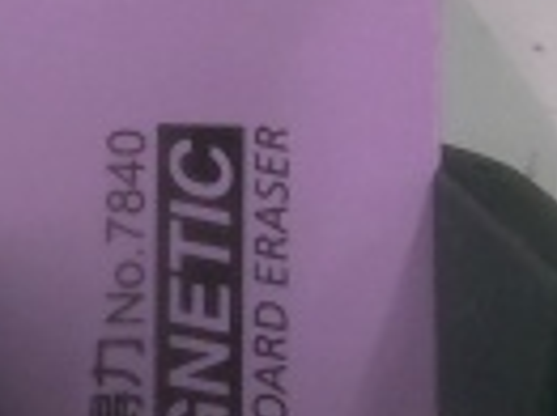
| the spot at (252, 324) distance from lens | 3.2 inches |
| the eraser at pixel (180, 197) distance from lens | 3.1 inches |
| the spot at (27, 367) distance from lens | 2.9 inches |
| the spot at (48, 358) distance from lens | 2.9 inches |
